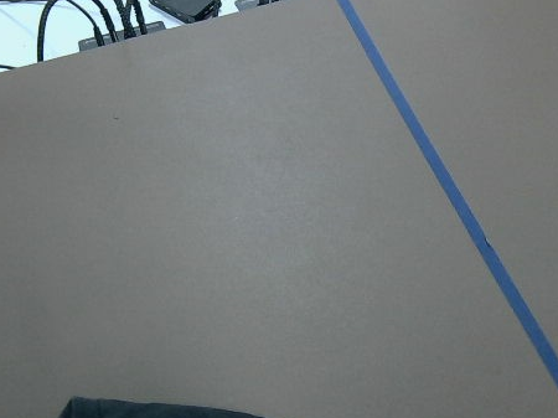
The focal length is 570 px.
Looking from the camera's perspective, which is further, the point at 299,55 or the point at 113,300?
the point at 299,55

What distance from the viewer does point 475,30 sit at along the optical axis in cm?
49.6

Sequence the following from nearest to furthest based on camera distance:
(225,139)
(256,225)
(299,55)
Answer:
1. (256,225)
2. (225,139)
3. (299,55)

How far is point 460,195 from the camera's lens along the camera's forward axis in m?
0.414

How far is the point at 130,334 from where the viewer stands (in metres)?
0.357

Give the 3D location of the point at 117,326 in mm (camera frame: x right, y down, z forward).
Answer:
(-103, 75, 359)

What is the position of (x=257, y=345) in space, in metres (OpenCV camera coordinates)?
(-0.014, 0.085, 0.356)

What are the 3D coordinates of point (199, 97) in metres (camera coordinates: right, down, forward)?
(-0.064, -0.088, 0.454)

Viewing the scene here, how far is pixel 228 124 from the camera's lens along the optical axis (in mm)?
442

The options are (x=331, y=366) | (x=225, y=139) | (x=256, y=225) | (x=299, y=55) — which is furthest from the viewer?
(x=299, y=55)

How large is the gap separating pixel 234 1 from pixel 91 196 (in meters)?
0.334

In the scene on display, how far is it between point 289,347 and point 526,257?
17.1 centimetres

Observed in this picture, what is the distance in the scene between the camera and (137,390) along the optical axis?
341 millimetres

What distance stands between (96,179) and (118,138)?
0.039 metres

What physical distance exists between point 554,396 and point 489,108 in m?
0.217

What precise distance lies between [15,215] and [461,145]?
32.9 centimetres

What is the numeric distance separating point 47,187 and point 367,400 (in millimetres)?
265

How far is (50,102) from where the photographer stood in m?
0.449

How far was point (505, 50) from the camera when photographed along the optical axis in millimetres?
485

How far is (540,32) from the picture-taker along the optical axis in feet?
1.627

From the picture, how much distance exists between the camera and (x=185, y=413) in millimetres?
324

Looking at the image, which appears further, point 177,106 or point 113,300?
point 177,106

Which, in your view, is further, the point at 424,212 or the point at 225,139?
the point at 225,139
